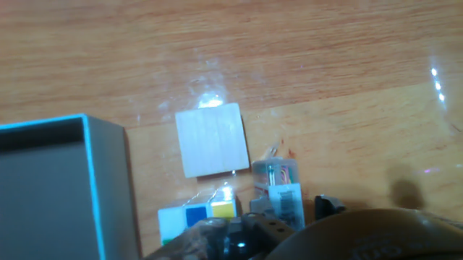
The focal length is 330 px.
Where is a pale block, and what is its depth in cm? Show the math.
Pixel: (210, 126)
Edge pixels: (206, 108), (217, 173)
Apparent span = √((217 − 206)² + (173 − 108)²) = 66 px
True span ≈ 4.9 cm
Depth = focal length × true span ÷ apparent span = 330 × 4.9 ÷ 66 = 24.5 cm
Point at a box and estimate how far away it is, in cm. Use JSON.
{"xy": [68, 220], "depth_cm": 28.3}
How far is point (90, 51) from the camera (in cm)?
29.6
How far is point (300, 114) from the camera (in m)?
0.293
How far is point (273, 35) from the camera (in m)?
0.298
